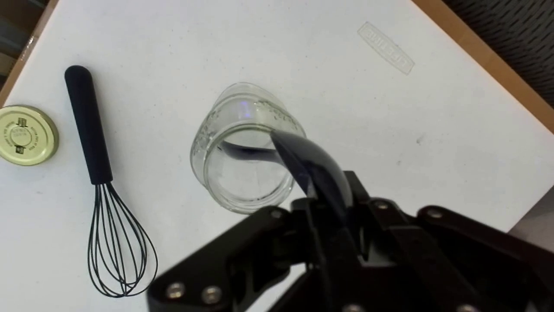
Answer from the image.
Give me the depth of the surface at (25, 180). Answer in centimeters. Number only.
36.3
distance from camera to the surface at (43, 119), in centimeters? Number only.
33.7
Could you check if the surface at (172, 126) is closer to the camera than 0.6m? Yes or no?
Yes.
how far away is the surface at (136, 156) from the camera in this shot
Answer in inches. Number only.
14.4
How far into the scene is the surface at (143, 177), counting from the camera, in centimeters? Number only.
37.4
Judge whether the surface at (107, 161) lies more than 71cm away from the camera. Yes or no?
No.
